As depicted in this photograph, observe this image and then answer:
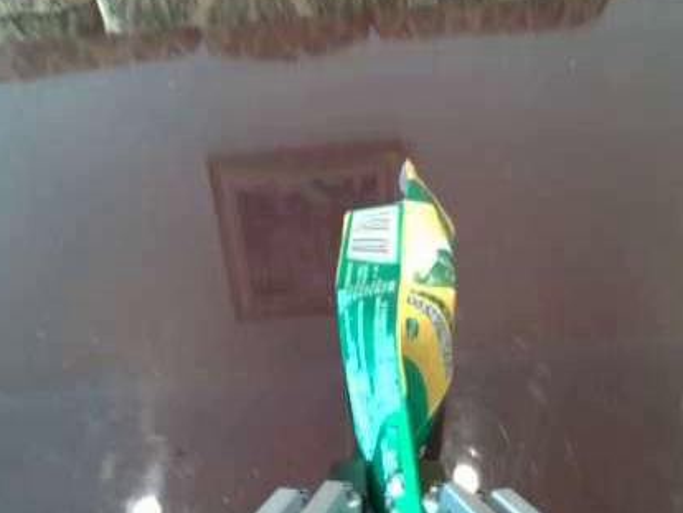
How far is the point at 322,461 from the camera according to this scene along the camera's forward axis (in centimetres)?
28.7

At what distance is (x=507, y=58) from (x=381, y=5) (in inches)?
18.45

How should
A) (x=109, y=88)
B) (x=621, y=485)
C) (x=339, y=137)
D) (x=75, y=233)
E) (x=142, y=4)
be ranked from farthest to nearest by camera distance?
1. (x=142, y=4)
2. (x=109, y=88)
3. (x=339, y=137)
4. (x=75, y=233)
5. (x=621, y=485)

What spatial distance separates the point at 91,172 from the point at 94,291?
5.14 inches

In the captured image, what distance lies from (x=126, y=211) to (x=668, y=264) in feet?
1.351

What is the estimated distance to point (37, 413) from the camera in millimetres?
323

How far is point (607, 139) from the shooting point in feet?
1.520

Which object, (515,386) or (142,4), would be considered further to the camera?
(142,4)

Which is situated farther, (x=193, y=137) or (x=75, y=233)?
(x=193, y=137)

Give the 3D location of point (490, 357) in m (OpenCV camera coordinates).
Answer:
(0.091, 0.046, 0.321)

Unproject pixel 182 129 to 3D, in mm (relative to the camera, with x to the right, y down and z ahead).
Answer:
(-151, -90, 520)

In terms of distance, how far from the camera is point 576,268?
367 millimetres

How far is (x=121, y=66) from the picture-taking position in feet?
2.022

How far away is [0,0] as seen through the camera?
98.1 centimetres

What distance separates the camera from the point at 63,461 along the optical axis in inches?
11.82

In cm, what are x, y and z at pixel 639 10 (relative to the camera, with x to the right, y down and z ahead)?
(34.7, -21.5, 62.4)

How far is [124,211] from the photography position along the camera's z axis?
1.454 feet

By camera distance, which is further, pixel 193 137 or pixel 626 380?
pixel 193 137

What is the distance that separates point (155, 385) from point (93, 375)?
0.144 ft

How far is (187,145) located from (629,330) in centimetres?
38.1

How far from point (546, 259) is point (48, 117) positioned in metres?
0.488

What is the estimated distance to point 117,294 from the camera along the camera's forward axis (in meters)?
0.383

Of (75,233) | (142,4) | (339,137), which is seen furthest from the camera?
(142,4)
